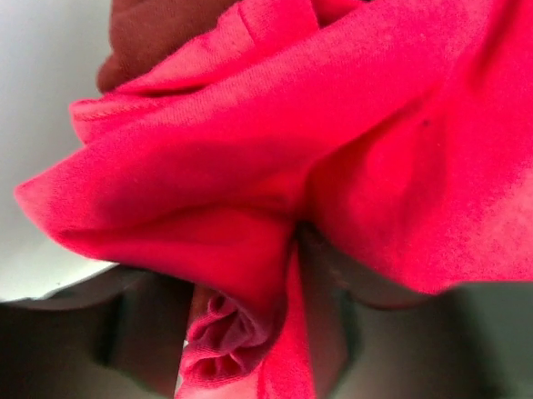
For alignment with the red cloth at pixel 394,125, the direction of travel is right.
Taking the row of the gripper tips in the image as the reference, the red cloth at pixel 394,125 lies above it.
